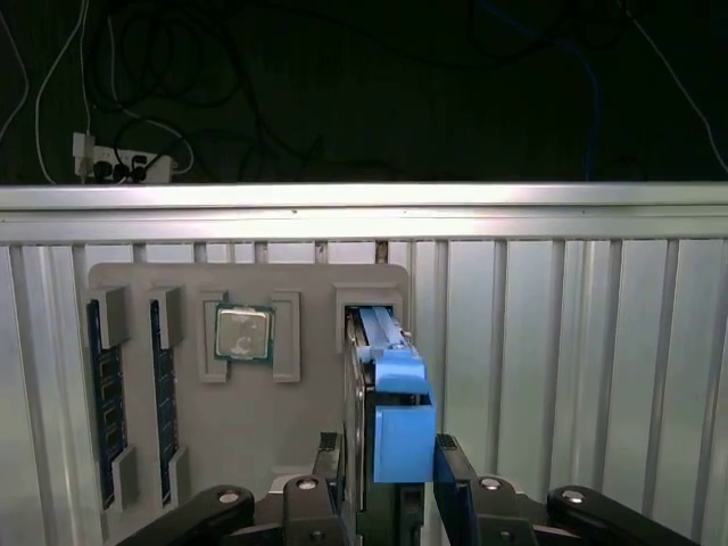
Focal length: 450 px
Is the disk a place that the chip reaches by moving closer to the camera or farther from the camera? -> closer
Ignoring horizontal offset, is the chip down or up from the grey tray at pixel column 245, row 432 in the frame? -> up
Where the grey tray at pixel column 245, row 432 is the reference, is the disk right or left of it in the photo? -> right
